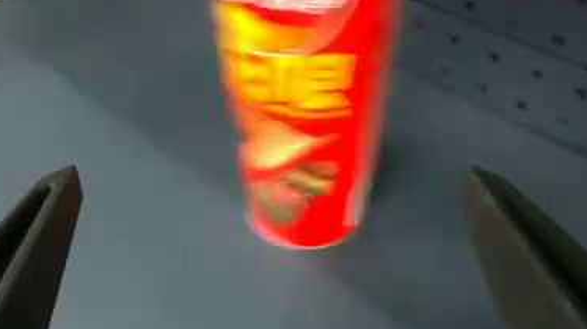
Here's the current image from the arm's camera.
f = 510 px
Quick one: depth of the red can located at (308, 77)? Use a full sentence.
The z-distance from the camera to the red can located at (308, 77) is 17.9 centimetres.
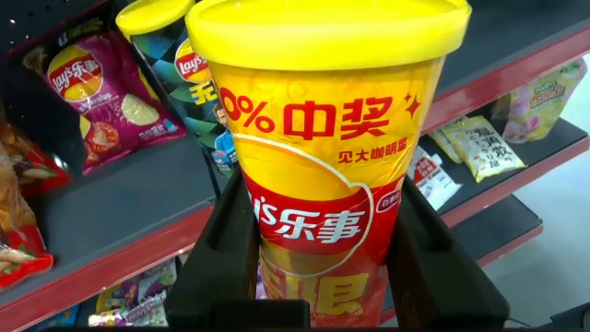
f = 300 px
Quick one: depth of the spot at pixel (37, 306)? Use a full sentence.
The z-distance from the camera to the spot at pixel (37, 306) is 37.5 centimetres.
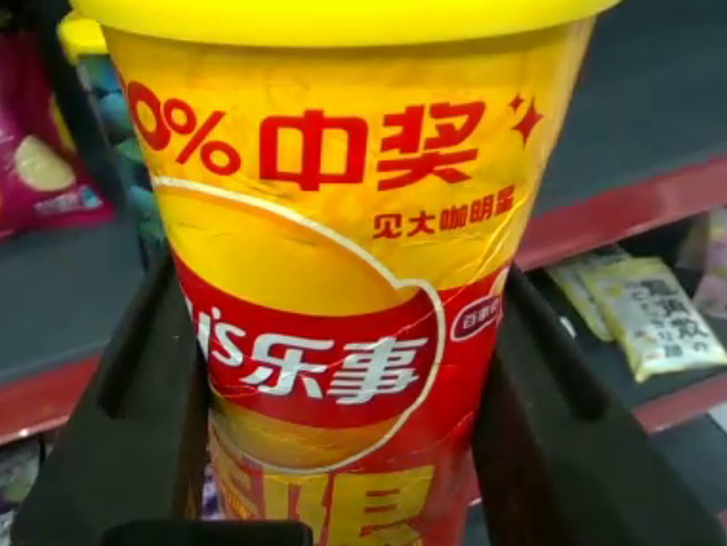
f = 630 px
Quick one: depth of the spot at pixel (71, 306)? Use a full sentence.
The z-distance from the camera to the spot at pixel (71, 306) is 45.8 centimetres.
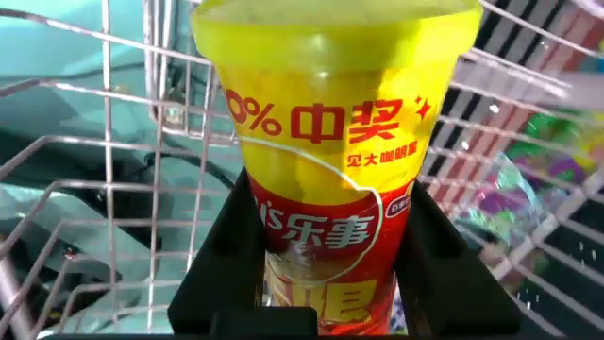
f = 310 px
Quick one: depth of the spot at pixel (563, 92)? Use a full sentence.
The z-distance from the camera to the spot at pixel (563, 92) is 24.4 centimetres.
